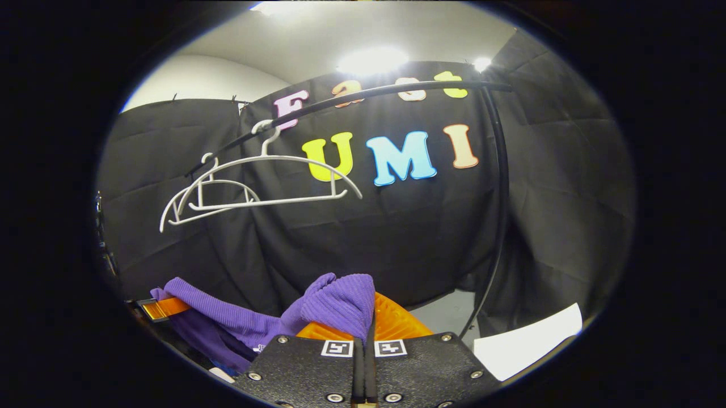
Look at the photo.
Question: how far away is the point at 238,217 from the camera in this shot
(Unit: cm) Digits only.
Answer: 99.2

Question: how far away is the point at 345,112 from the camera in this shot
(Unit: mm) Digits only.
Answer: 1017

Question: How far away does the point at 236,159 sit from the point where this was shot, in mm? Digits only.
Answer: 1058

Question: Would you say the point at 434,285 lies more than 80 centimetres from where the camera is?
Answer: Yes.

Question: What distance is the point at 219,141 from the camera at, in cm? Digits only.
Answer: 92.1

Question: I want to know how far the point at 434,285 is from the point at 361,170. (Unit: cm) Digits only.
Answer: 102.6

